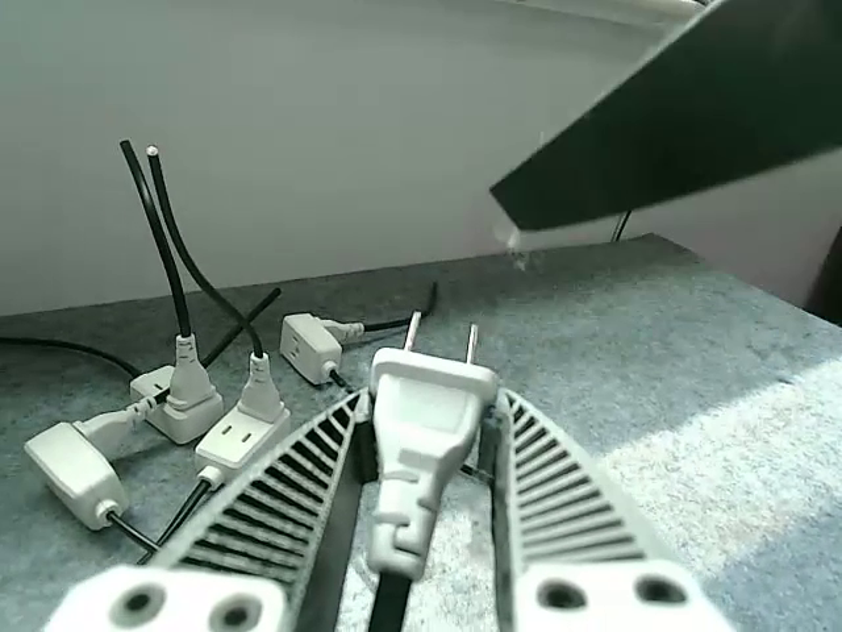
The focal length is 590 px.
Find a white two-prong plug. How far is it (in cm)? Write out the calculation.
Location: (424, 440)
Endpoints: (388, 572), (439, 358)
Span in the image = √((439 − 388)² + (572 − 358)²) = 220 px
True span ≈ 4.3 cm
Distance = focal length × true span ÷ span in the image = 590 × 4.3 ÷ 220 = 11.5 cm
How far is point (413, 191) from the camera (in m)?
0.521
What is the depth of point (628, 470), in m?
0.352
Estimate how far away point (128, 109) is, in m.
0.376
